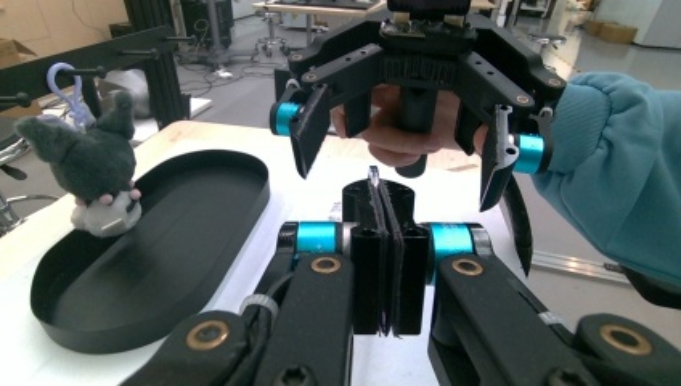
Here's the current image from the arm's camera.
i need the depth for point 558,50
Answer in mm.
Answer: about 3481 millimetres
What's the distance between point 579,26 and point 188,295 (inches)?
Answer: about 204.8 inches
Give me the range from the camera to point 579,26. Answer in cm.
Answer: about 407.0 centimetres
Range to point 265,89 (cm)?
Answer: about 278.4 centimetres
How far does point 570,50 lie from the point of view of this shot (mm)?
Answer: about 3511 millimetres
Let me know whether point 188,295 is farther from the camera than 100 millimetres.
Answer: yes
